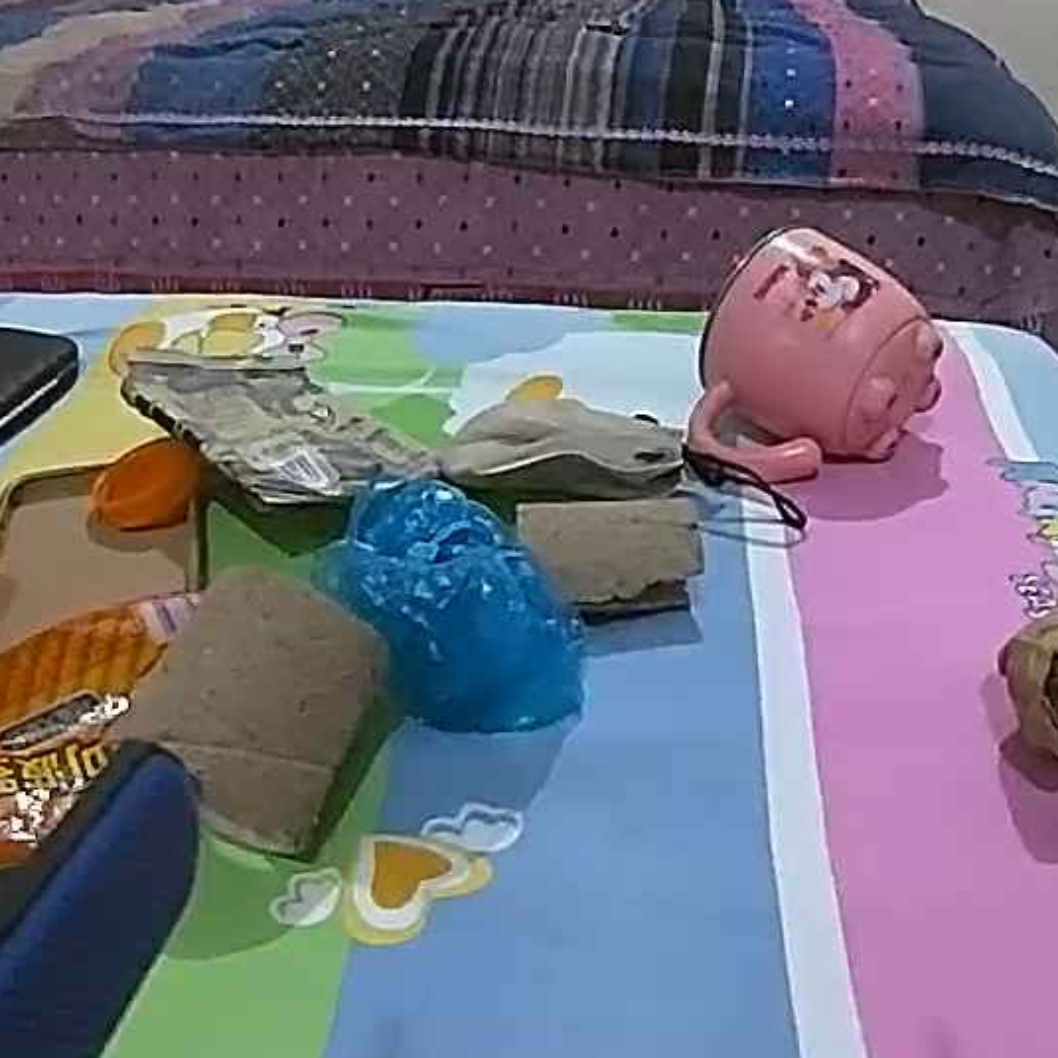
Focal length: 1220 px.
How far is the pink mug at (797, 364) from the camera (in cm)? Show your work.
True size ~ 8.4 cm
Edges: (711, 313), (905, 428)
Size in pixels = sqrt((905 - 711)**2 + (428 - 313)**2) = 226 px
Depth = focal length * true size / size in pixels = 1220 * 8.4 / 226 = 45.3 cm
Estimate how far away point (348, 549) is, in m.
0.294
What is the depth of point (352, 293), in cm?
124.0
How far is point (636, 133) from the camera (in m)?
1.172
